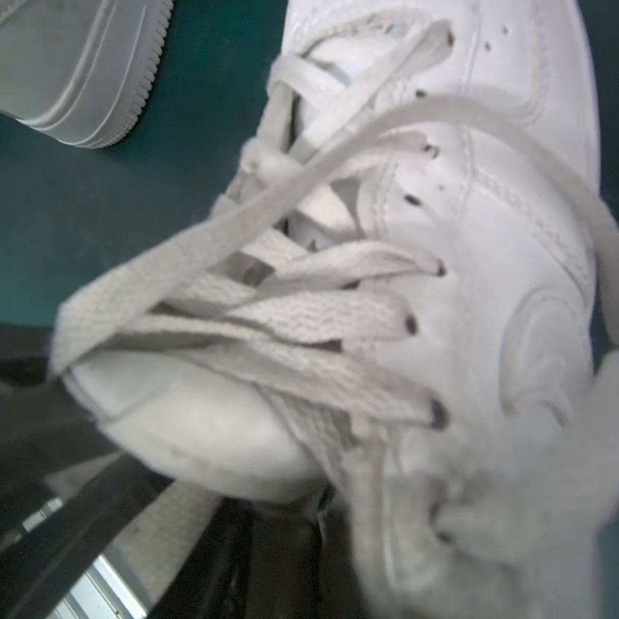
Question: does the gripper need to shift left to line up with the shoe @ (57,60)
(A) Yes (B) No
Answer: A

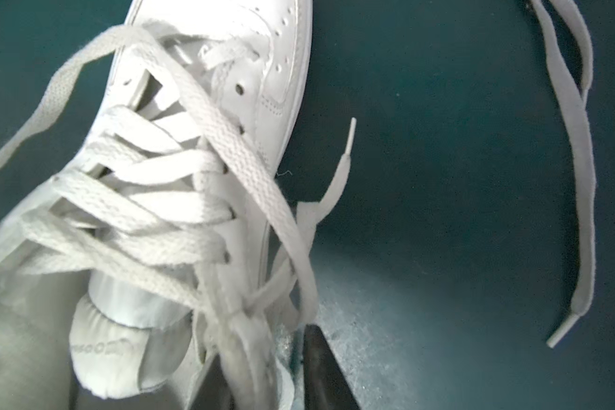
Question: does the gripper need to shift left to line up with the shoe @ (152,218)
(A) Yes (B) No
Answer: A

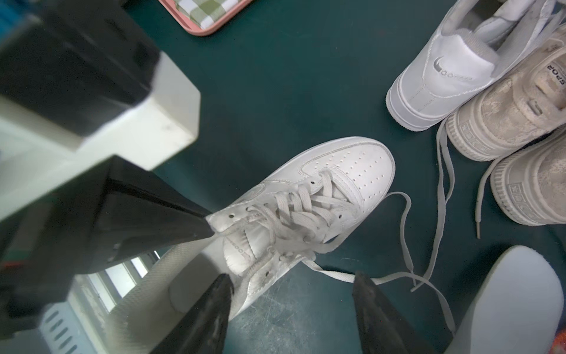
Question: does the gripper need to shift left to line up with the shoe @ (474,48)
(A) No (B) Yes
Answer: A

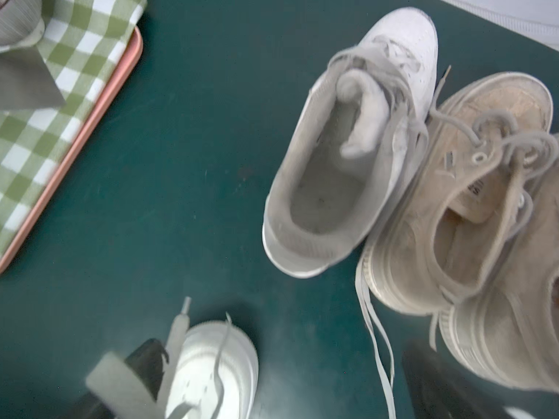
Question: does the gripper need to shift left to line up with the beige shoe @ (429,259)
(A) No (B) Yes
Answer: A

